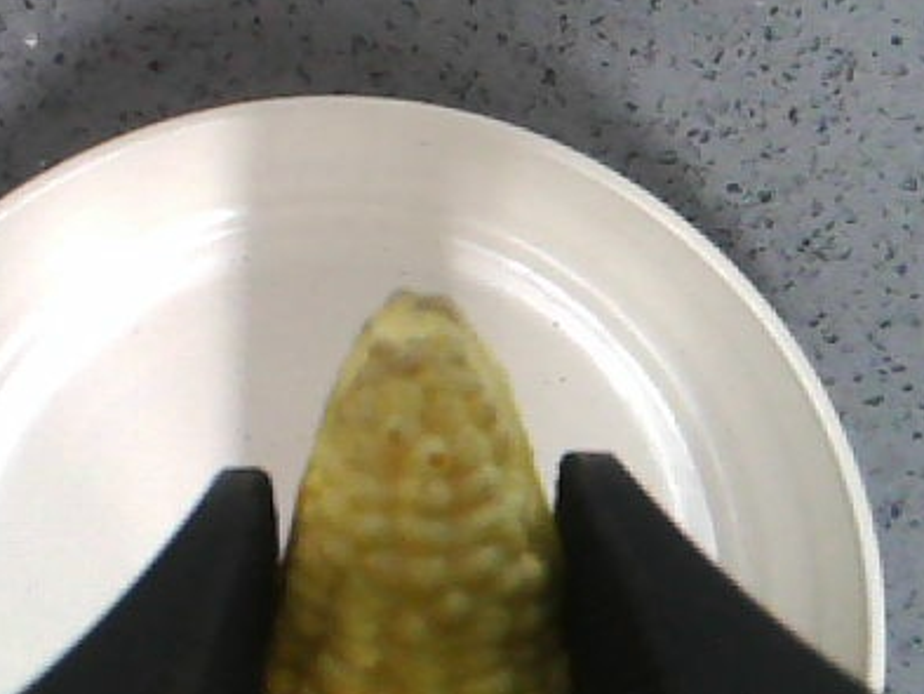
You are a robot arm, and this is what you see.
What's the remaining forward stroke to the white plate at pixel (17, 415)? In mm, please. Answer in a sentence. The white plate at pixel (17, 415) lies ahead of the gripper tips, along the gripper axis, by 90 mm.
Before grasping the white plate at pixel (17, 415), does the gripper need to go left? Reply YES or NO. YES
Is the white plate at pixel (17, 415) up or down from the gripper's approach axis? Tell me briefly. It's down in the gripper's frame.
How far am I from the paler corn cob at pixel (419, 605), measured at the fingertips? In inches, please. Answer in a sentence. The paler corn cob at pixel (419, 605) lies roughly 0.9 in from the fingertips.
